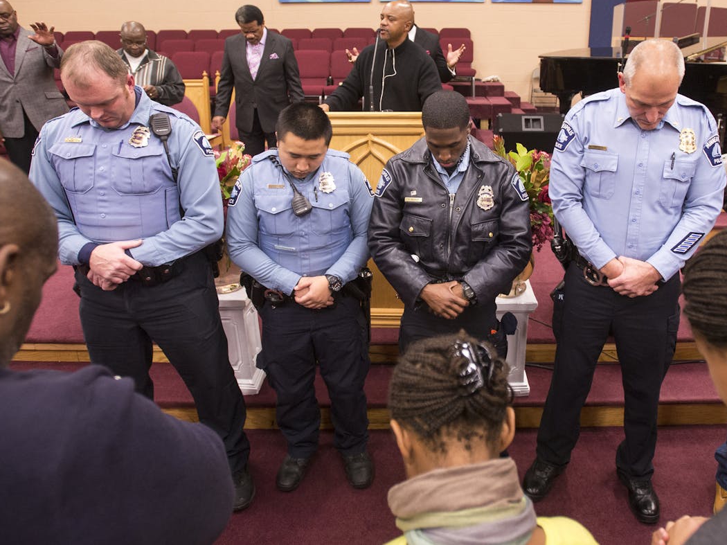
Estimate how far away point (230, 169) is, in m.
3.029
